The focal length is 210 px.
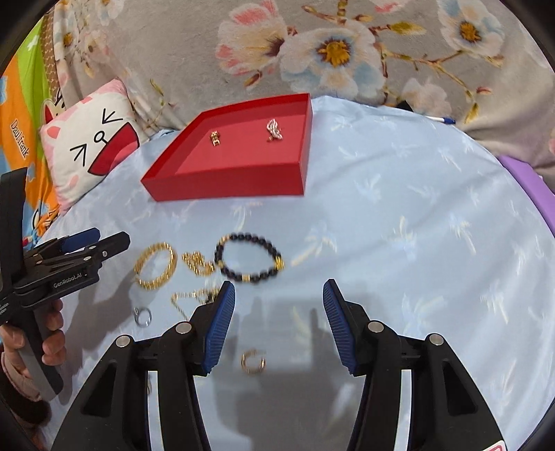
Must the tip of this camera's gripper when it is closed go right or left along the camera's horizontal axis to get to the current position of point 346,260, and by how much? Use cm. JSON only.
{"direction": "right", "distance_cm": 5.9}

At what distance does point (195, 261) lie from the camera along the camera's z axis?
0.209 m

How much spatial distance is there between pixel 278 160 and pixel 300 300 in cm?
21.3

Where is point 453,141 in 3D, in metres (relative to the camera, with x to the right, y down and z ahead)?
(0.320, -0.167, 0.269)

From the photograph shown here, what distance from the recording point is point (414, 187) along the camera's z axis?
9.33 inches

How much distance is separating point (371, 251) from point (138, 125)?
29.77 inches

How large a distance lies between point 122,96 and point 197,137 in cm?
42.6

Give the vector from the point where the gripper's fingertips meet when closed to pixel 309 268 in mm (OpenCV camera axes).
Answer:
(26, -6, 57)

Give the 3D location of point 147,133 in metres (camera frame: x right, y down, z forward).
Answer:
(-0.446, -0.341, 0.578)

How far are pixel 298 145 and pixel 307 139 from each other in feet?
0.145

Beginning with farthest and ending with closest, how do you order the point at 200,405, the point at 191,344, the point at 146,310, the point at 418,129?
the point at 418,129, the point at 146,310, the point at 200,405, the point at 191,344

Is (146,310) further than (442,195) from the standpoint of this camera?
No

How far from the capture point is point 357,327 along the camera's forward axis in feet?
0.257

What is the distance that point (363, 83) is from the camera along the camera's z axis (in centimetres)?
35.5

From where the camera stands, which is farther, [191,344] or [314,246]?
[314,246]

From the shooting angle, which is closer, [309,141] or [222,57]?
[309,141]

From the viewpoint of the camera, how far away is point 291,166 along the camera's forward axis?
21.9cm

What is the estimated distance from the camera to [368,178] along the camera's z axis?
0.257m

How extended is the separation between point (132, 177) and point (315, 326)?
49.4 centimetres

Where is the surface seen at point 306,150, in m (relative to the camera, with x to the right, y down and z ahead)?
(0.036, -0.108, 0.265)

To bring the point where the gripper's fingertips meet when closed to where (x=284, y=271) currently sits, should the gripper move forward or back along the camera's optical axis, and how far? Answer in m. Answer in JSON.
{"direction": "forward", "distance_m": 0.058}

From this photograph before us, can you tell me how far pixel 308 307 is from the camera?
0.160 metres

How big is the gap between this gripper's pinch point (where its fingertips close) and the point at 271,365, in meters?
0.058

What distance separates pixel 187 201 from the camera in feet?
0.945

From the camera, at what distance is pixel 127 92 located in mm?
478

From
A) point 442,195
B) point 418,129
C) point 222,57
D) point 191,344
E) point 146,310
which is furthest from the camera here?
point 222,57

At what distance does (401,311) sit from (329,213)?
126 mm
